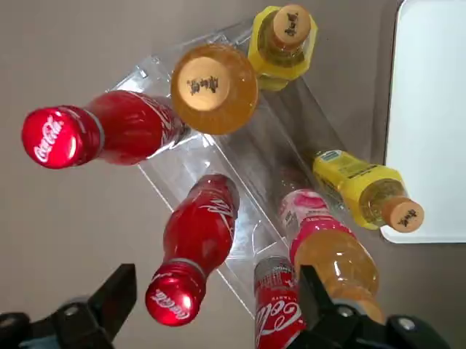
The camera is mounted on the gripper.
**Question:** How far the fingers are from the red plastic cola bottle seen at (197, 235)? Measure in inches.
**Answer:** 1.2

